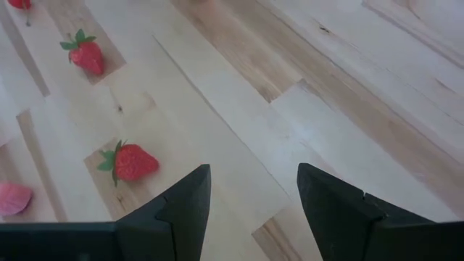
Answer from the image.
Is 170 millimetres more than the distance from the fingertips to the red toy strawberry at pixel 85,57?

No.

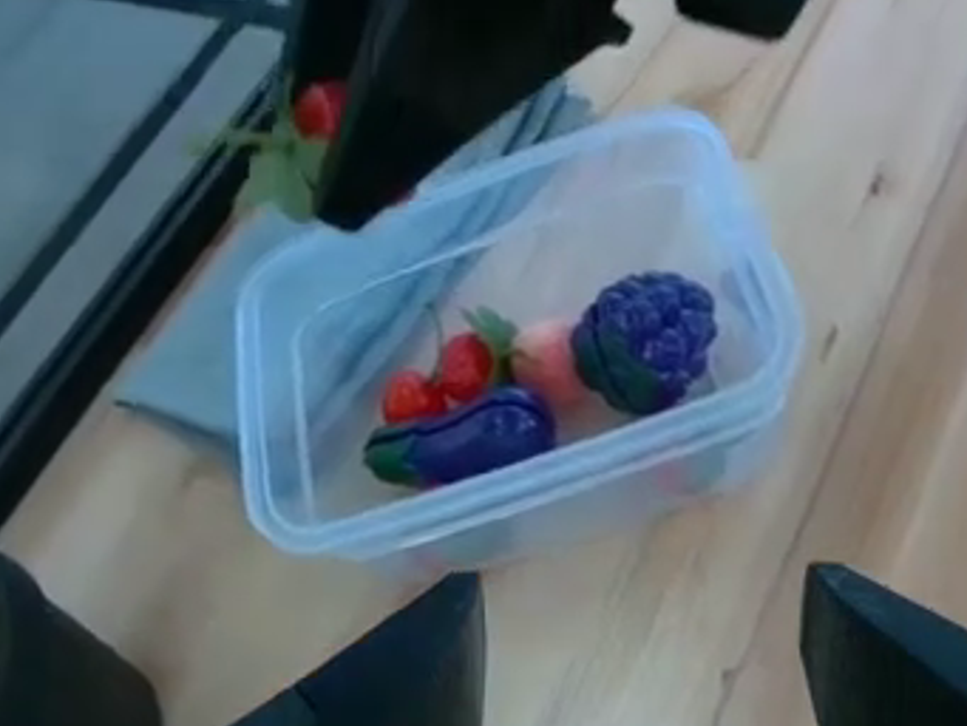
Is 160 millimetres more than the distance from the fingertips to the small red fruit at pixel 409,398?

No.

